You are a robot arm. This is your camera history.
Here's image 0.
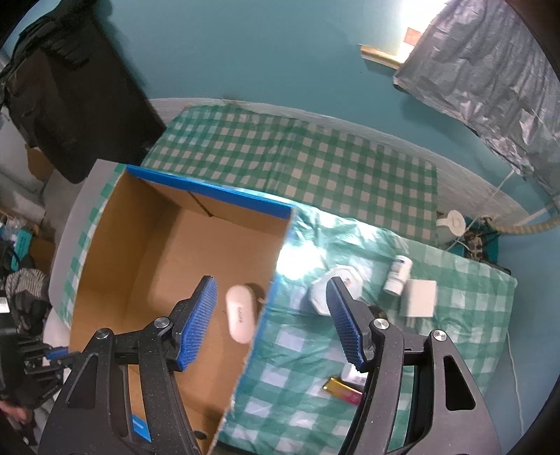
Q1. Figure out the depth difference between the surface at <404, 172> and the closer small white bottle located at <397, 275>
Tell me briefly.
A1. 0.422 m farther.

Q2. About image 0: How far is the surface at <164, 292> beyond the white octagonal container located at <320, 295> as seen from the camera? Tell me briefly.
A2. Close to 0.038 m.

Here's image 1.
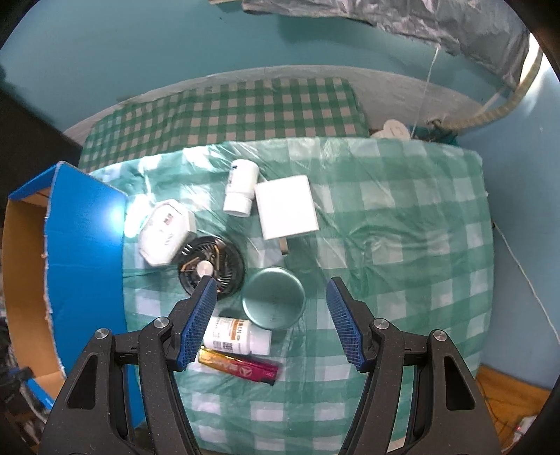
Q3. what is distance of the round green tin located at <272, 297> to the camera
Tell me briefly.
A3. 0.133 m from the camera.

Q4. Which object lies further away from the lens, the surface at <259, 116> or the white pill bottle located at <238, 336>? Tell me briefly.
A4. The surface at <259, 116>, I'd say.

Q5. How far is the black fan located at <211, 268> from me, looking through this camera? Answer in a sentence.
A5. It's roughly 0.174 m from the lens.

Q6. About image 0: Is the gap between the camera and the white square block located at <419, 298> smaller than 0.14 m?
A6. no

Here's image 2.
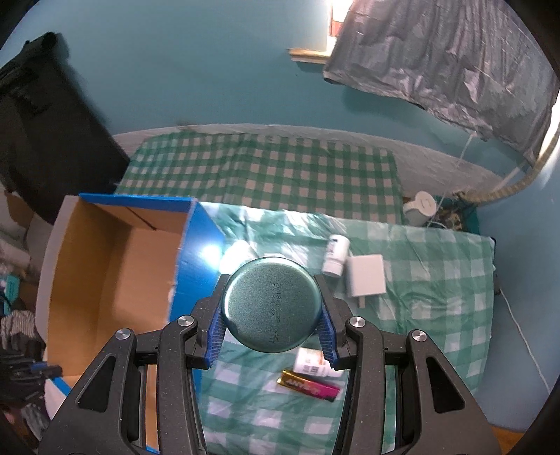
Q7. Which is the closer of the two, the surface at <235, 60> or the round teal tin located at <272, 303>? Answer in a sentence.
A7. Pretty sure it's the round teal tin located at <272, 303>.

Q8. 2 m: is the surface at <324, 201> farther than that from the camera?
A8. no

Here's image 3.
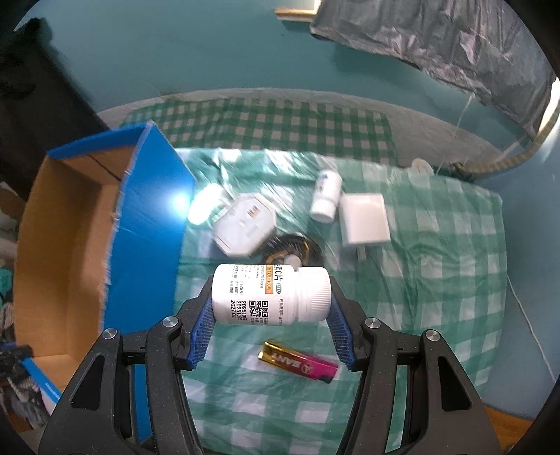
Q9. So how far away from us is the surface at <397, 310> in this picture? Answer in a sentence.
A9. The surface at <397, 310> sits about 0.191 m away.

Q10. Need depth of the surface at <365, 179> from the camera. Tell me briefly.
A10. 0.237 m or so.

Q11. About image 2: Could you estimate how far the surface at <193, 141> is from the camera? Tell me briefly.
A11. 0.836 m or so.

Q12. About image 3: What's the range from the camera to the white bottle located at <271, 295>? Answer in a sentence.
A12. It's about 0.095 m away.

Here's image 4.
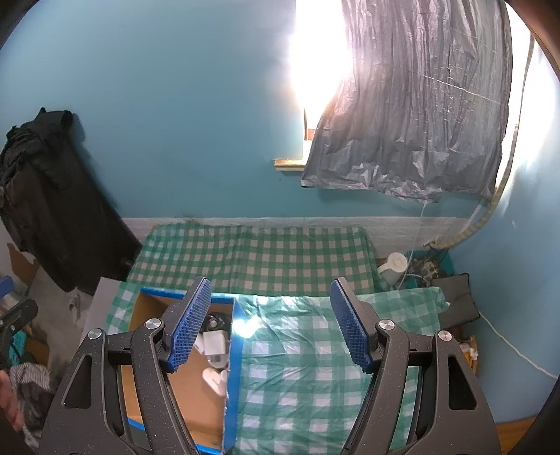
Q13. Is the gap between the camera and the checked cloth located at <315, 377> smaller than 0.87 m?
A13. yes

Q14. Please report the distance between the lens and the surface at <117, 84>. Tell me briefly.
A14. Looks like 0.520 m.

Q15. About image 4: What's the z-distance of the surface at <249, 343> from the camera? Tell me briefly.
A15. 0.417 m.

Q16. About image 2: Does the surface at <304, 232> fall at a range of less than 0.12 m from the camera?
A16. no

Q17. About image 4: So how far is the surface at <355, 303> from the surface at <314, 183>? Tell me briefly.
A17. Roughly 0.687 m.

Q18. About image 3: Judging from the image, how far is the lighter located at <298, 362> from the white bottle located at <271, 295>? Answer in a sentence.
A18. I'd say 0.131 m.

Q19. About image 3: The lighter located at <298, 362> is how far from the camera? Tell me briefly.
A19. Approximately 0.176 m.

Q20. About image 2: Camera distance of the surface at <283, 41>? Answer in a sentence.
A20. It's about 0.439 m away.

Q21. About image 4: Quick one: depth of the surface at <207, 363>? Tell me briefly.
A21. Approximately 0.388 m.

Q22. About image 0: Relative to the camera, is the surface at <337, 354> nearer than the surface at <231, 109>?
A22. yes

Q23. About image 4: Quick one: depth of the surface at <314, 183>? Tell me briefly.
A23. Depth: 0.741 m.

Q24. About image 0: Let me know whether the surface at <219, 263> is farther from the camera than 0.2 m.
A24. yes

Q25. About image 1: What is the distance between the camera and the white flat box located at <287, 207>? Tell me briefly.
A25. Maybe 0.181 m.

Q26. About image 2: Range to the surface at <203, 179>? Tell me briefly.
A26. Roughly 0.774 m from the viewpoint.

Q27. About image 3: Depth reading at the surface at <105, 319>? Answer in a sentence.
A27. Its depth is about 0.102 m.

